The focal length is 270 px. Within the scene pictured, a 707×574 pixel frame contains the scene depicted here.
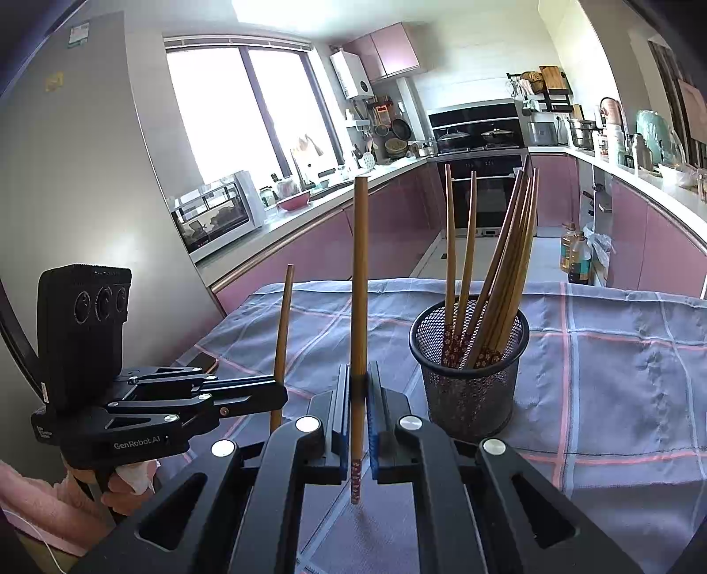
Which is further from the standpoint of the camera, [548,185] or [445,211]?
[445,211]

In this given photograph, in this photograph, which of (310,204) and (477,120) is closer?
(310,204)

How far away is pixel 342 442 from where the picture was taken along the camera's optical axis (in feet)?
0.24

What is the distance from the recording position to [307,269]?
1.01 meters

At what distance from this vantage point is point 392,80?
6.751ft

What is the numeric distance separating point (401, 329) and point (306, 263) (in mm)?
717

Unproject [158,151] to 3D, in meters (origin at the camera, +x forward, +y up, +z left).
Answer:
(0.890, 0.746, 0.942)

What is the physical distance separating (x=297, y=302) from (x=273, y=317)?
5.4 cm

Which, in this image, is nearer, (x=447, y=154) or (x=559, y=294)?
(x=559, y=294)

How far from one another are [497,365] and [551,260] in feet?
6.52

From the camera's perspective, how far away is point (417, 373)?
284 mm

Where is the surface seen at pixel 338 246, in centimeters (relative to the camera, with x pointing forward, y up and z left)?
(115.5, 25.7, 7.0)

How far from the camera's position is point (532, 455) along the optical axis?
15.7cm

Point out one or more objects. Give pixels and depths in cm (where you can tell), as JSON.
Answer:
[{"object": "cloth", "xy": [619, 375]}, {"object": "cup", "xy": [469, 375], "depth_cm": 14.7}]

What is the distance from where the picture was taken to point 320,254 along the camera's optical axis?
1.06 m

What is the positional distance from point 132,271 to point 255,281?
0.41 m

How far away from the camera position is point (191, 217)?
2.584 ft

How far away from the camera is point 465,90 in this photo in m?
1.83
